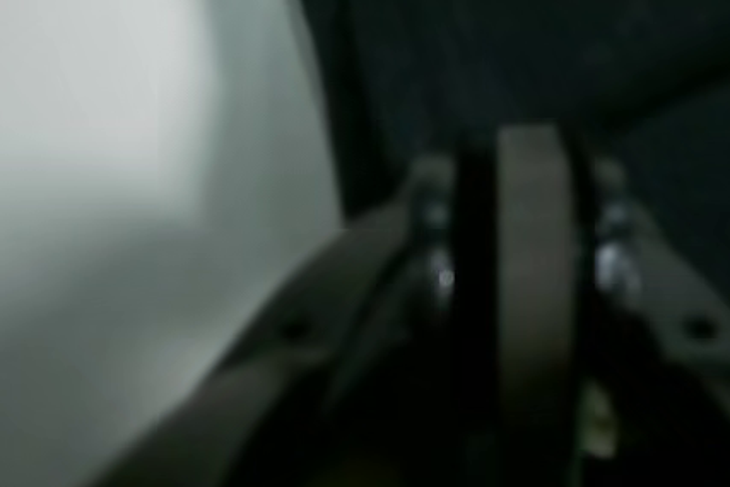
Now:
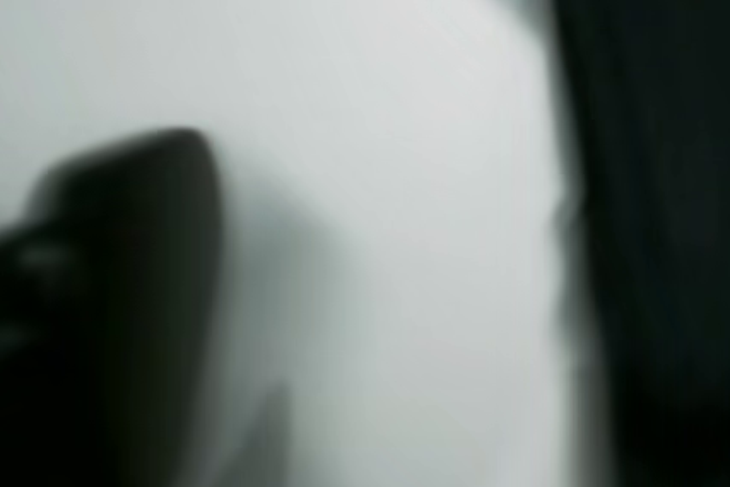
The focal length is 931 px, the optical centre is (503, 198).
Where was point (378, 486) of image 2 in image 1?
out of view
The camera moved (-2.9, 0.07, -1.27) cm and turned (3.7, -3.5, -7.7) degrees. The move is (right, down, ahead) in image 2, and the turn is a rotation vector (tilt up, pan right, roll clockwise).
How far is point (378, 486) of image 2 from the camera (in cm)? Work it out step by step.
Match in image 1: out of view, so can't triangulate
Depth ≈ 24.8 cm
